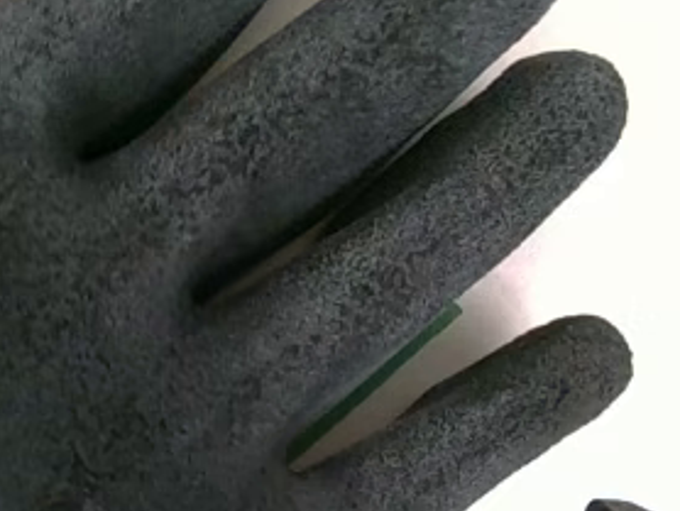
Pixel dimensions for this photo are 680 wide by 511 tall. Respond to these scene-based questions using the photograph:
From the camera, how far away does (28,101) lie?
0.125m

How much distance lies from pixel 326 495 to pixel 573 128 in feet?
0.211

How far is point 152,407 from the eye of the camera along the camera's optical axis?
126 mm

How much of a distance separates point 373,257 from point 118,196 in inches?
1.46

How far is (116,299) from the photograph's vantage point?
0.124 m

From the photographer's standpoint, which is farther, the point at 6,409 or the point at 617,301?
the point at 617,301

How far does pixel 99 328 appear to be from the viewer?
4.85 inches

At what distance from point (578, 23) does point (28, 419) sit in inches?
4.19

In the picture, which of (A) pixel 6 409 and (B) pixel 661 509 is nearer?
(A) pixel 6 409

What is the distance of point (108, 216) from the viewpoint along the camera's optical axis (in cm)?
12.6

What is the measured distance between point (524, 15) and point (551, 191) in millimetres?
25

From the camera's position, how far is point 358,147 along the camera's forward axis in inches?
5.55

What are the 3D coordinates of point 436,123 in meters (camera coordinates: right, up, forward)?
(0.014, 0.020, 0.151)

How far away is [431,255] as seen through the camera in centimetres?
14.1

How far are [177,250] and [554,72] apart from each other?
0.199 ft

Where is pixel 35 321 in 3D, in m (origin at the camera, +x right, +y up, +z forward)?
(-0.040, -0.008, 0.121)

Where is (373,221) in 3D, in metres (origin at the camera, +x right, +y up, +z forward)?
(0.004, 0.005, 0.142)

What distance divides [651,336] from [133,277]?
0.092 m

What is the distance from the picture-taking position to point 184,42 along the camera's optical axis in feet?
0.450

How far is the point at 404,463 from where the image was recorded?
0.477 feet
